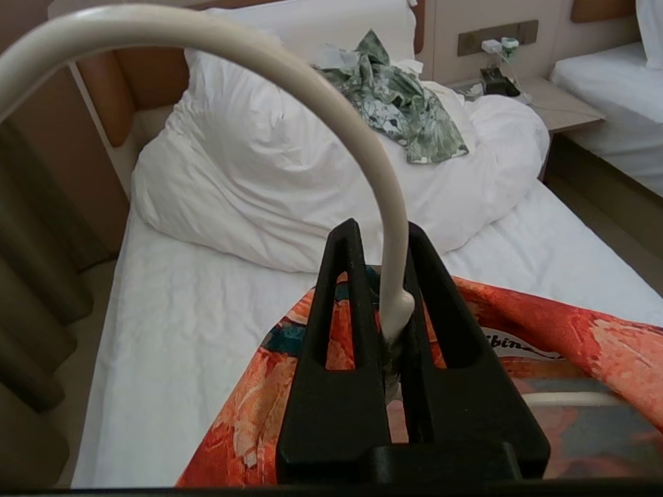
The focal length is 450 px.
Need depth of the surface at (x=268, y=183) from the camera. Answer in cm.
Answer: 103.0 centimeters
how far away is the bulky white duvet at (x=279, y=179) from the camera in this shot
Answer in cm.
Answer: 101.3 centimeters
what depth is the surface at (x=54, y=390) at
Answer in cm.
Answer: 153.2 centimeters
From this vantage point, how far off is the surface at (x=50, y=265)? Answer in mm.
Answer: 1732 millimeters
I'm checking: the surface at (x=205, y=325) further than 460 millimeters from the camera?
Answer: yes
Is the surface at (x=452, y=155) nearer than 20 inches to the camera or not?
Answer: no
